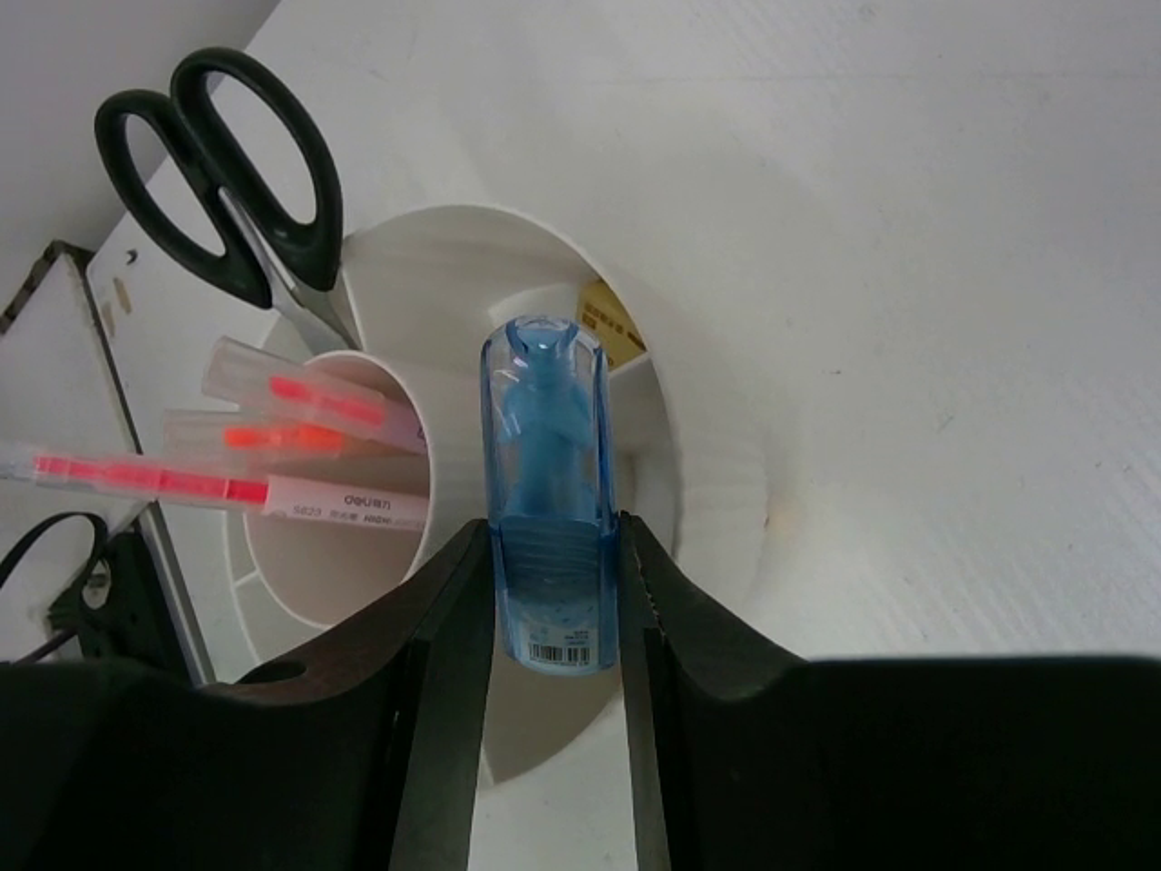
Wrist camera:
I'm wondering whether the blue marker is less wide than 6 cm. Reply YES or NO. YES
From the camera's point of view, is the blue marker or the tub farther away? tub
